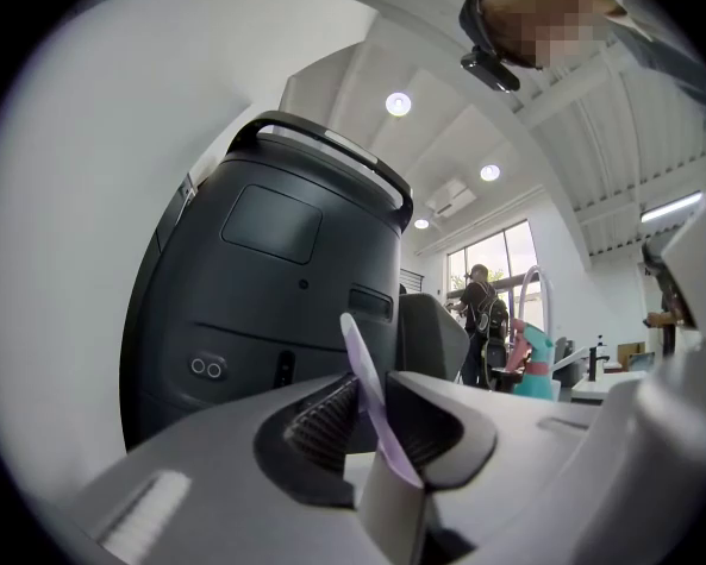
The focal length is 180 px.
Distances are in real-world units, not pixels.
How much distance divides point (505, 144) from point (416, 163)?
8.195 feet

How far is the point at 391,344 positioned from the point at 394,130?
18.110 feet

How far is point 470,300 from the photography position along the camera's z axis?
59.06 inches

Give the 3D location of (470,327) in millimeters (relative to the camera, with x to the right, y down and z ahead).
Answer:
(1101, 423, 1458)

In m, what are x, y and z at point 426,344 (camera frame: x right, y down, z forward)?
(0.259, 0.219, 0.581)

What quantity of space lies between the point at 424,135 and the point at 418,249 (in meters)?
4.171

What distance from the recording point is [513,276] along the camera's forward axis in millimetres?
3972

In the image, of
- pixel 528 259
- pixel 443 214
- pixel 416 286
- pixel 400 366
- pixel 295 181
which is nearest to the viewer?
pixel 295 181

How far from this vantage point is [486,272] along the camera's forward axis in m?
1.598

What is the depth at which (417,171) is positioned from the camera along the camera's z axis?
15.548 ft

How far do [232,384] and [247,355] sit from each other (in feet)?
0.172

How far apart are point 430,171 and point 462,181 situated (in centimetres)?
99.9

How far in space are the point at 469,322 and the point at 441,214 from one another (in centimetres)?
493.5

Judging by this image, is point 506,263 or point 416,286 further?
point 416,286

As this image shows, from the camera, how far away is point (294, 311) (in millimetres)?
284

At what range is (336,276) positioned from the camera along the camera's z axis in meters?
0.335

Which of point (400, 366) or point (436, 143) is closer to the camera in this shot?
point (400, 366)

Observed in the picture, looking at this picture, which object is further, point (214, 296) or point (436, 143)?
point (436, 143)

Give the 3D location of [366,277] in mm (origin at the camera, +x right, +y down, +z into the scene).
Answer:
(27, -10, 374)

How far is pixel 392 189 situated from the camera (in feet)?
1.374

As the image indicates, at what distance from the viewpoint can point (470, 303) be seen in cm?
149.4

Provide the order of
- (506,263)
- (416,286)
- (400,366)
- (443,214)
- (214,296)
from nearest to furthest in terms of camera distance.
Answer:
(214,296)
(400,366)
(506,263)
(443,214)
(416,286)

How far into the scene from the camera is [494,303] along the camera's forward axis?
1.357m
